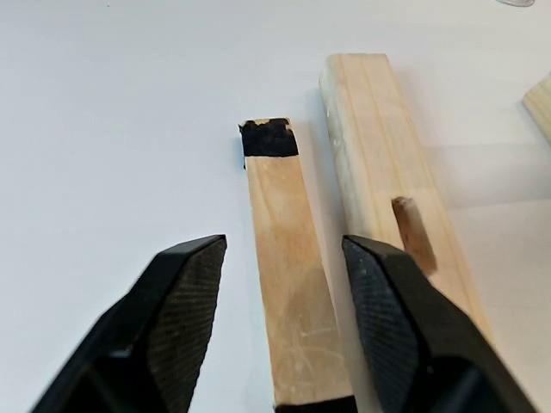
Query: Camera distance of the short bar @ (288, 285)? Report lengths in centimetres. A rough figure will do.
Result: 11 centimetres.
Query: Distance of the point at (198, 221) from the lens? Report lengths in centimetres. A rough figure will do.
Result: 12 centimetres.
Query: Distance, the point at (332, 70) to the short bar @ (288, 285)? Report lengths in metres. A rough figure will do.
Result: 0.13 metres.
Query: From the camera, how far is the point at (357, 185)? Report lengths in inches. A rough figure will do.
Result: 5 inches.
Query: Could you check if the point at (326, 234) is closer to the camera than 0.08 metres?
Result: No.
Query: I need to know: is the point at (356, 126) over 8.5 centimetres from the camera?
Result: Yes.
